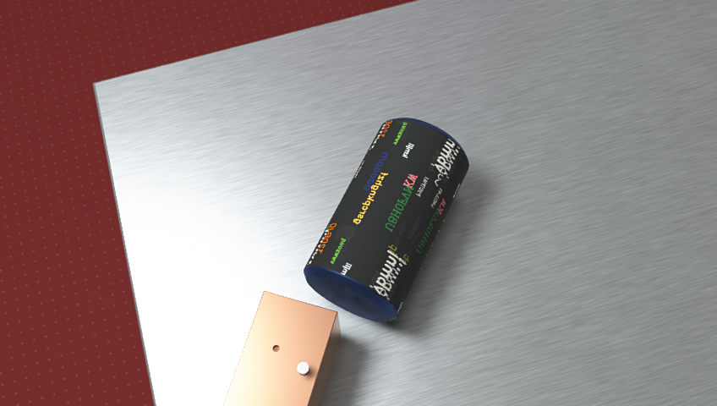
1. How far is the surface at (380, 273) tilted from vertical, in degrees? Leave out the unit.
63
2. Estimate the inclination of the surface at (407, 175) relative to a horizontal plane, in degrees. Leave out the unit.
6
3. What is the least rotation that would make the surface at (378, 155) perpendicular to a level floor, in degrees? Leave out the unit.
50
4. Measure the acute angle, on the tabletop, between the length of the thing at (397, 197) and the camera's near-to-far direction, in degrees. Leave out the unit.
28
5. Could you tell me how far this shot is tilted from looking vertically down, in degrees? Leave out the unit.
23
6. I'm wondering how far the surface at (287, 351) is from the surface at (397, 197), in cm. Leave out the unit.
11
